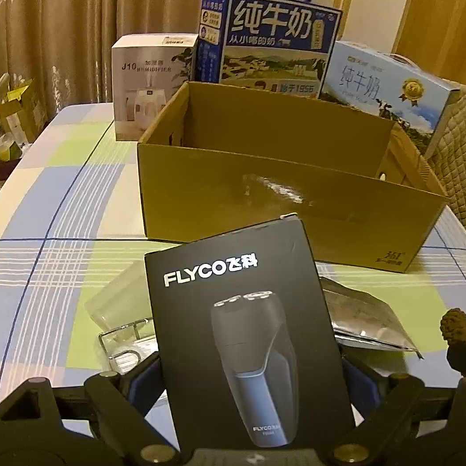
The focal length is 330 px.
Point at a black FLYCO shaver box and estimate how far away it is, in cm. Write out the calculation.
Location: (253, 370)
Edges: (161, 365), (331, 325)
Apparent size = √((331 - 161)² + (365 - 325)²) = 175 px
True size ≈ 7.2 cm
Distance = focal length · true size / apparent size = 330 · 7.2 / 175 = 13.6 cm
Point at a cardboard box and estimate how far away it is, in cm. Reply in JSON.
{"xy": [307, 147], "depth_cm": 49.5}
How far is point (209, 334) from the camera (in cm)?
13.4
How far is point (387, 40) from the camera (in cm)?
61.5
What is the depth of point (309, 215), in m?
0.342
